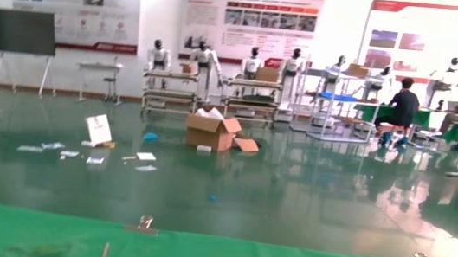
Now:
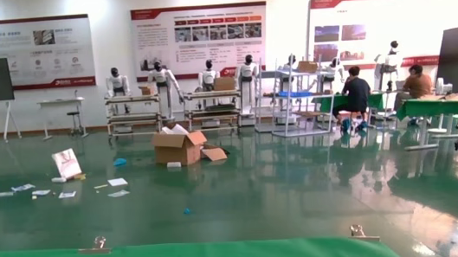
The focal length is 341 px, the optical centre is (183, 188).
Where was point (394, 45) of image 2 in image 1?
[454, 62]
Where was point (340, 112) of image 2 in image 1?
[382, 124]
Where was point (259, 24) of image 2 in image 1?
[314, 18]
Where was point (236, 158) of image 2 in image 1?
[265, 153]
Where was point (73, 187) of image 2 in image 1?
[101, 153]
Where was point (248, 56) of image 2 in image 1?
[297, 50]
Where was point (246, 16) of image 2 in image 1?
[302, 8]
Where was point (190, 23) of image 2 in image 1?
[242, 6]
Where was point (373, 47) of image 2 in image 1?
[429, 60]
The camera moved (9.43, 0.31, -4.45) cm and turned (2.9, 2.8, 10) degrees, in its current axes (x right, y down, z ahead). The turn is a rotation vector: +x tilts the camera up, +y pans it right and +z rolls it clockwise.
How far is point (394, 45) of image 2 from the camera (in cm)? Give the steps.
Same point in image 1: (454, 62)
Lens distortion: small
With the camera's turn undone = (454, 62) rotated by (-2.9, -2.8, -10) degrees = (400, 44)
Parallax in x = 400 - 394 = 6 px, too small to triangulate
Estimated depth ≈ 601.4 cm
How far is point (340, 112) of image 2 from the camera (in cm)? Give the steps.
Same point in image 1: (382, 124)
Lens distortion: small
With the camera's turn undone = (382, 124) rotated by (-2.9, -2.8, -10) degrees = (346, 112)
Parallax in x = 346 - 340 = 6 px, too small to triangulate
Estimated depth ≈ 599.4 cm
